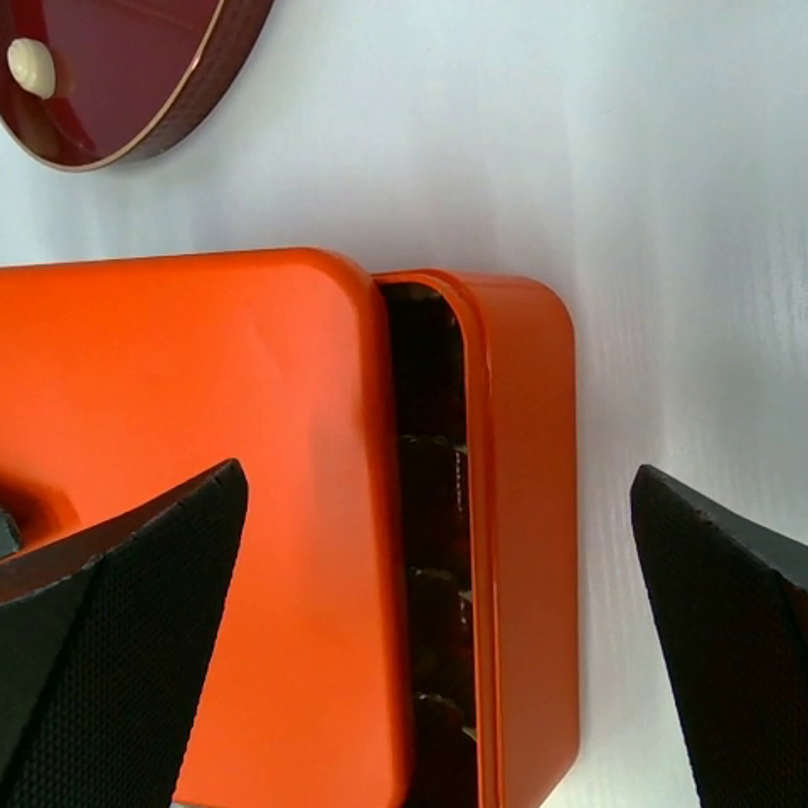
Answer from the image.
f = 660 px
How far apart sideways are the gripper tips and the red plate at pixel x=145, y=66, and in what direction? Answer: left 6.0 inches
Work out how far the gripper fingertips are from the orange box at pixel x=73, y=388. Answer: 4.7 inches
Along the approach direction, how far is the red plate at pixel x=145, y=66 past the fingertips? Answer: 10.2 inches
